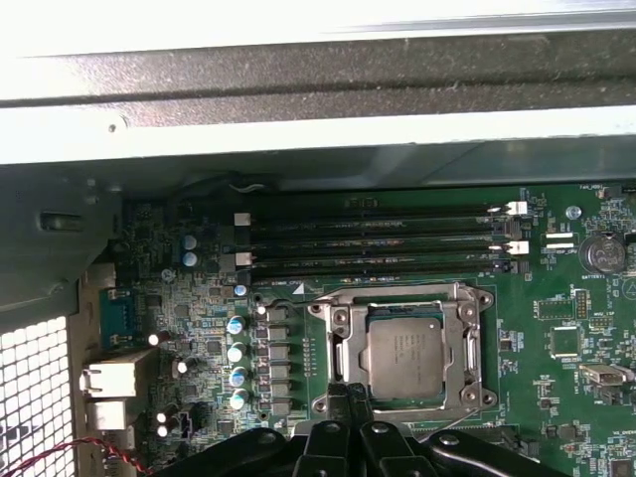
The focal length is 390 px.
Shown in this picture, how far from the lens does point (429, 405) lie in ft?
0.71

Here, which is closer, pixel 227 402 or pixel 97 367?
pixel 97 367

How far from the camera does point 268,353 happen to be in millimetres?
216

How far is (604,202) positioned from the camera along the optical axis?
0.719 feet

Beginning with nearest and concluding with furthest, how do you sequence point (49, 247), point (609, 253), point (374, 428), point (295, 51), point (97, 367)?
point (295, 51), point (374, 428), point (49, 247), point (97, 367), point (609, 253)

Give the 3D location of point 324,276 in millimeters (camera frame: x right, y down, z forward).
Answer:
(3, 18, 218)

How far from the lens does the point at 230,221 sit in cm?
21.8

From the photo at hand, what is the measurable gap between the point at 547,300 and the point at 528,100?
0.18 meters

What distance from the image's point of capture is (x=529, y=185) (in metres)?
0.22

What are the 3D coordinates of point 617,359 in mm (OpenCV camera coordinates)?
(169, 66, 220)

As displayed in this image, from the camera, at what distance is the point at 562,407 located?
0.22 meters

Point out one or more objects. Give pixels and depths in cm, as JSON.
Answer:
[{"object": "cpu", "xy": [405, 358], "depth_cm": 21.1}, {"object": "cover", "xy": [341, 349], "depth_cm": 21.3}]

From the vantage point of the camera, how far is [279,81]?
69 mm

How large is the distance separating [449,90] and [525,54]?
0.047 feet

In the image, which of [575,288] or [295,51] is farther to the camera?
[575,288]

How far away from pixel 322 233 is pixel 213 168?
0.07m

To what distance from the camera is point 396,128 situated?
2.77 inches

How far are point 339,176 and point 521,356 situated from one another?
0.471 feet
